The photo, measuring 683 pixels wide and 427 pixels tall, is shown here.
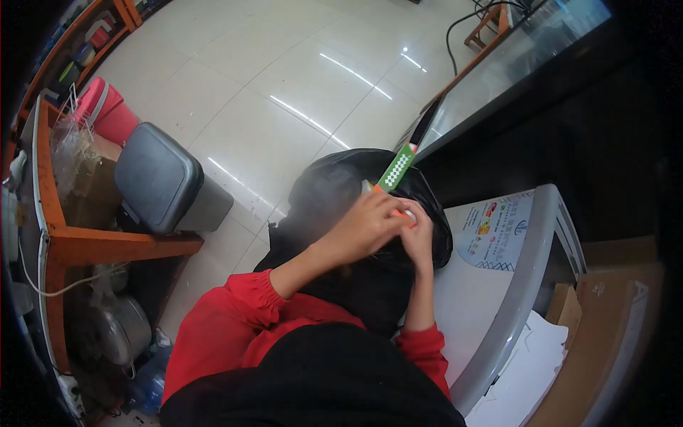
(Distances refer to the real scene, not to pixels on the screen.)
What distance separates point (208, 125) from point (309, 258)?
3.492 feet

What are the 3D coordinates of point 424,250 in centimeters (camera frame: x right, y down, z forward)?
(15.1, 6.6, 35.5)

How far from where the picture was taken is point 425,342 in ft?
1.082

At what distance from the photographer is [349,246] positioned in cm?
29.1

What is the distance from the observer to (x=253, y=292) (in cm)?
29.1

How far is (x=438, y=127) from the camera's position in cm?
69.5

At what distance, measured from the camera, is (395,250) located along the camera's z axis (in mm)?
478

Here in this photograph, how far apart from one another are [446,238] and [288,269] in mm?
422

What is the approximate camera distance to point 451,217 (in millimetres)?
675

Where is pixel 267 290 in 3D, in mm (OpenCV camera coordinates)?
(-103, 116, 298)

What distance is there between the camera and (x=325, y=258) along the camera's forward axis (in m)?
0.296

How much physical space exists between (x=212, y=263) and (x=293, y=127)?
75.2 cm

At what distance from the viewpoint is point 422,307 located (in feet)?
1.127

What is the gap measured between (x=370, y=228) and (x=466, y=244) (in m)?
0.384

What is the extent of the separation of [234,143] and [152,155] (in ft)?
1.815

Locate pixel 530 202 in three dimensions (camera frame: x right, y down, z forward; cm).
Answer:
(43.7, -2.1, 35.1)

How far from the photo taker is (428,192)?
0.570m

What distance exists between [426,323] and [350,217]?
246 mm
